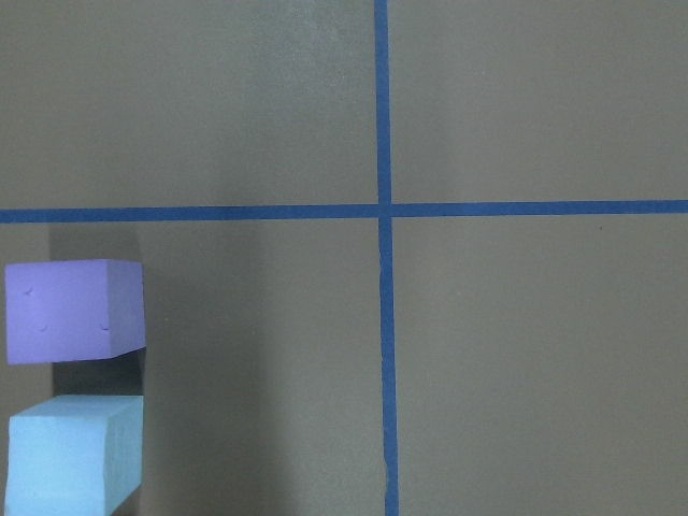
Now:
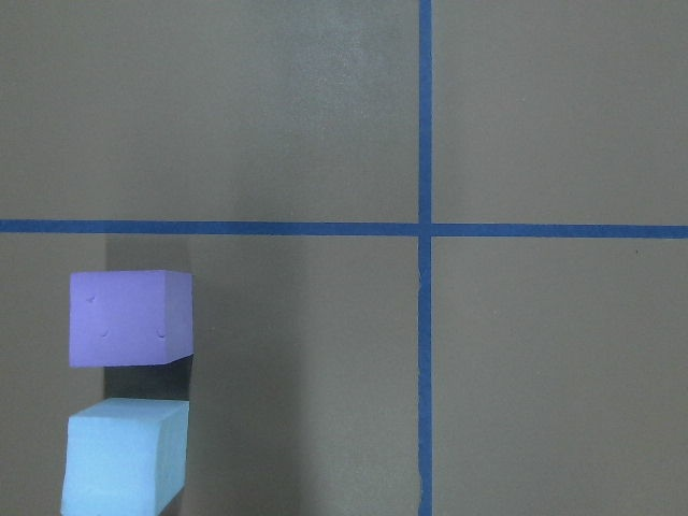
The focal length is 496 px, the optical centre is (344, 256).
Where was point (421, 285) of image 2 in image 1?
[383, 268]
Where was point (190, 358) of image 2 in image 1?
[143, 351]
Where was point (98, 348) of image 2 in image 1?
[37, 344]
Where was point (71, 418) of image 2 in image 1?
[12, 418]
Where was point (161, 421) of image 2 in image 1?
[109, 418]
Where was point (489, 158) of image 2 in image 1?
[450, 135]
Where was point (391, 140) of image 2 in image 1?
[348, 118]
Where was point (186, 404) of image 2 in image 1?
[140, 399]
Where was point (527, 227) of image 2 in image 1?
[489, 205]
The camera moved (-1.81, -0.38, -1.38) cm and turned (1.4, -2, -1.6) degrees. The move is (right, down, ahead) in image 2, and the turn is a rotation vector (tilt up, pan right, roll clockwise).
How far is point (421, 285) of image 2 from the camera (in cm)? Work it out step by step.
Same point in image 1: (383, 268)
Lens distortion: small
Without the rotation = (383, 268) rotated by (-1.4, 2, 1.6) degrees = (400, 282)
Shift in x = 400 - 421 = -21 px
Pixels from centre = 400 - 344 = 56 px
Depth = (focal length * move right - pixels from centre * move ahead) / shift = (496 * (-1.81) - 56 * (-1.38)) / (-21) = (-897.76 - (-77.28)) / (-21) = -820.48 / (-21) = 39.1 cm
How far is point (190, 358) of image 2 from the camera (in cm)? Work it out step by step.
Same point in image 1: (143, 351)
Lens distortion: small
Without the rotation = (143, 351) rotated by (-1.4, 2, 1.6) degrees = (159, 357)
Shift in x = 159 - 190 = -31 px
Pixels from centre = 159 - 344 = -185 px
Depth = (focal length * move right - pixels from centre * move ahead) / shift = (496 * (-1.81) - (-185) * (-1.38)) / (-31) = (-897.76 - 255.3) / (-31) = -1153.06 / (-31) = 37.2 cm
